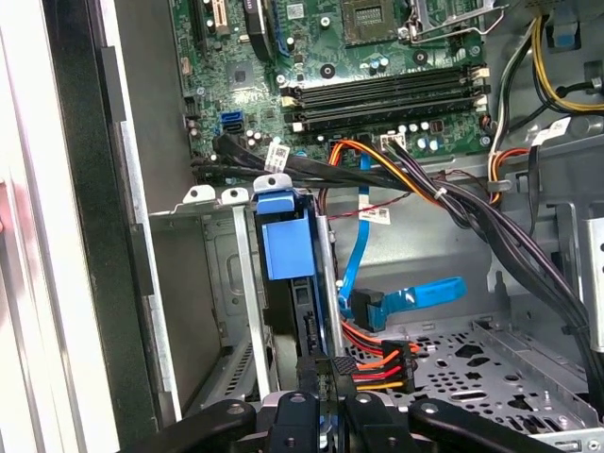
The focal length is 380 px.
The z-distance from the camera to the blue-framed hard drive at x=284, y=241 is 0.170 m.
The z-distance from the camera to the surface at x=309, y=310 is 0.178 m.
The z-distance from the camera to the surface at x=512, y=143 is 0.304 m.
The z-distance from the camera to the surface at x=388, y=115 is 0.290 m.
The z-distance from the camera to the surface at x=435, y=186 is 0.249 m.
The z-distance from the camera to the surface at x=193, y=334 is 0.254 m.
